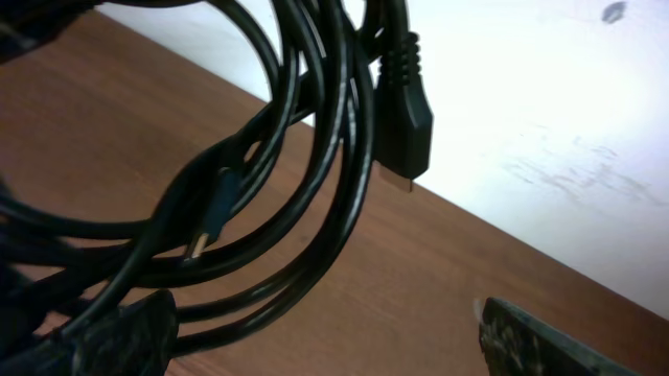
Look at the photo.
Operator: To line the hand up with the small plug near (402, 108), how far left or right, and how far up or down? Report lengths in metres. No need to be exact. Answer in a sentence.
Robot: To center the small plug near (402, 108) on the tool axis, the gripper moves 0.02 m right and 0.05 m up.
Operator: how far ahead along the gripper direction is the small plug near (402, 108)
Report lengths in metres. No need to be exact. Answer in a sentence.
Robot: Along where the gripper points, the separation between its tips and the small plug near (402, 108) is 0.02 m.
